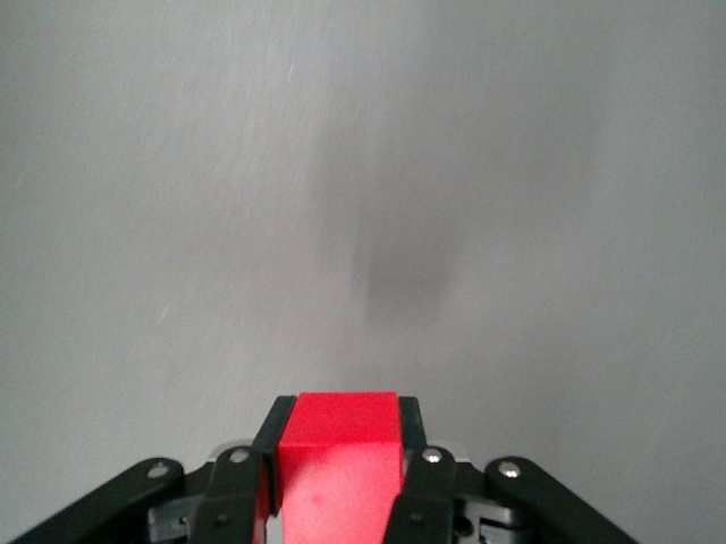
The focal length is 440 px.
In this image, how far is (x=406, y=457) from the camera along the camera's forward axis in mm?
122

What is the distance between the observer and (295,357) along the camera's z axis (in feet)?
0.780

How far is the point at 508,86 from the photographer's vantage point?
0.228 m

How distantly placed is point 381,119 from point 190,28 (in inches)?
4.22

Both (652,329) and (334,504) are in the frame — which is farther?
(652,329)

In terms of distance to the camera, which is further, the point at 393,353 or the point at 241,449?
the point at 393,353

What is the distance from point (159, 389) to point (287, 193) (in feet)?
0.417

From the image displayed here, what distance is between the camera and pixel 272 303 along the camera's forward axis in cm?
23.5

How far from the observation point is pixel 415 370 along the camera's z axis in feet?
0.790

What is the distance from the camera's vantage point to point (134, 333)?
234 millimetres

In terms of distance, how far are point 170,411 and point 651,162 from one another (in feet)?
0.964

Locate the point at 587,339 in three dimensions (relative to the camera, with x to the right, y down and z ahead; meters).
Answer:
(0.123, 0.037, 0.242)

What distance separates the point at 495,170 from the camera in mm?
232

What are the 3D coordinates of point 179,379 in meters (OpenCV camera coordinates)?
(-0.101, 0.057, 0.237)

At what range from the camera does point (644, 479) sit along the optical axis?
251 millimetres

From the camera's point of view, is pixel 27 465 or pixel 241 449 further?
pixel 27 465

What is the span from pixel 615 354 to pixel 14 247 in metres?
0.329

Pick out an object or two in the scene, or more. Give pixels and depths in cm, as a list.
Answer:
- red cube [336,466]: 12.1 cm
